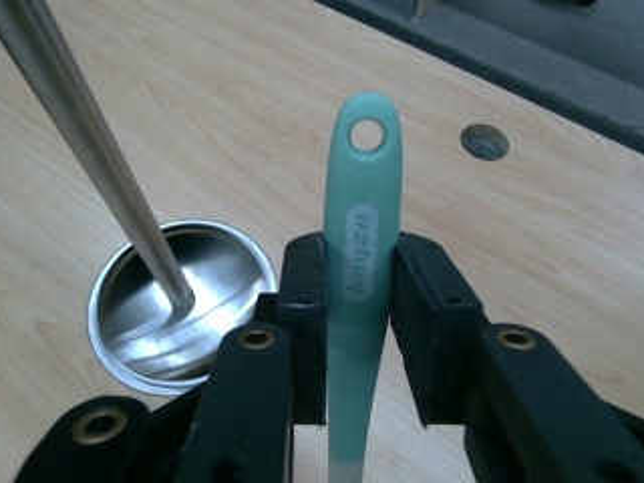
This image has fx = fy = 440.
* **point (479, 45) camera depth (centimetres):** 147.6
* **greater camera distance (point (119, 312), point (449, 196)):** point (449, 196)
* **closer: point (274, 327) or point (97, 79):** point (274, 327)
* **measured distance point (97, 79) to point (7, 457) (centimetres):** 36.4
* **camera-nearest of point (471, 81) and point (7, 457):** point (7, 457)
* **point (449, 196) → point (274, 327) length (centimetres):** 35.9
